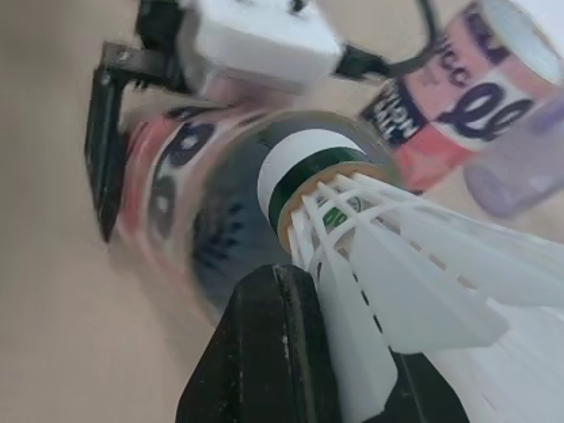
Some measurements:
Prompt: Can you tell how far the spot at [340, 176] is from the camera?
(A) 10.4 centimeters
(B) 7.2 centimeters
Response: A

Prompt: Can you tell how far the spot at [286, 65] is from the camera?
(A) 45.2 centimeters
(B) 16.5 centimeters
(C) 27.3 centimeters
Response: B

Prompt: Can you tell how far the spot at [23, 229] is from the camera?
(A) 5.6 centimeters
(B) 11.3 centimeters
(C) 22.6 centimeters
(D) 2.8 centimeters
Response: C

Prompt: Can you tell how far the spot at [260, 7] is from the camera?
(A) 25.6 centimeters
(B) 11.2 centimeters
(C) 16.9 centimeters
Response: C

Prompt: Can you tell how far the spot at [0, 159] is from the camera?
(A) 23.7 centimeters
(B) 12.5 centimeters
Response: A

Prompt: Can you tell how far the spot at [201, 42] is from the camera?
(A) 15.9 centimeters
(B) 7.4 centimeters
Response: A

